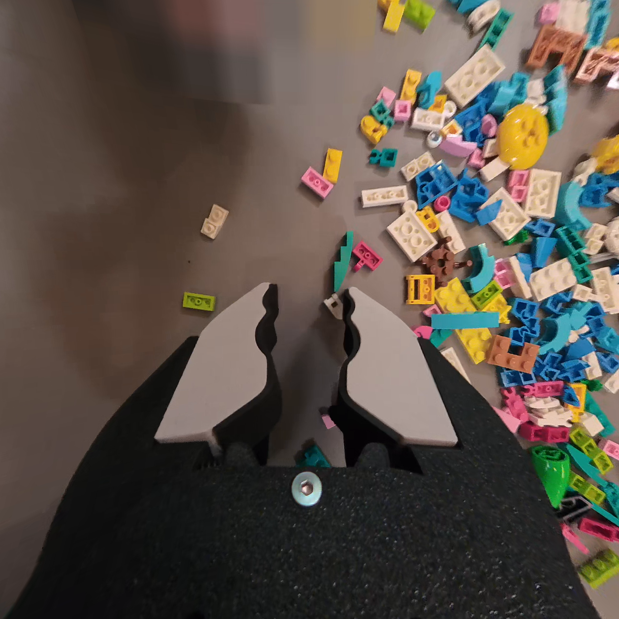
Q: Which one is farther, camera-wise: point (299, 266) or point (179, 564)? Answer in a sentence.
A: Point (299, 266) is farther.
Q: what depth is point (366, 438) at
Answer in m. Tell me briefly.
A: 0.070 meters.
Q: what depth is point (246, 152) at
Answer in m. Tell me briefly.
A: Close to 0.141 meters.
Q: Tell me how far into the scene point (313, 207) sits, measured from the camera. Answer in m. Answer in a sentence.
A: It's 0.144 meters away.
